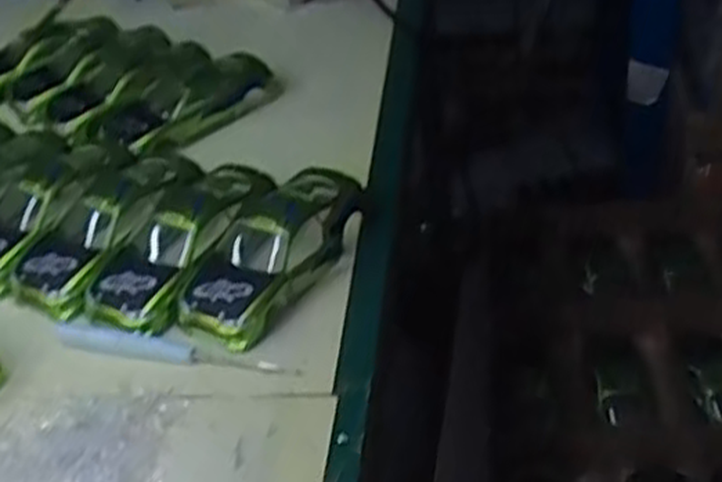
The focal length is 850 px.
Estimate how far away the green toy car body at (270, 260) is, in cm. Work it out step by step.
Edges: (348, 175), (195, 328)
Physical span: about 12.0 cm
Apparent span = sqrt((348 - 195)^2 + (328 - 175)^2) = 216 px
Distance = focal length * physical span / apparent span = 850 * 12.0 / 216 = 47.2 cm
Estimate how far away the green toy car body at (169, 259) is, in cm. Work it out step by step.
Edges: (237, 164), (113, 327)
Physical span: about 11.6 cm
Apparent span = sqrt((237 - 113)^2 + (327 - 164)^2) = 205 px
Distance = focal length * physical span / apparent span = 850 * 11.6 / 205 = 48.1 cm
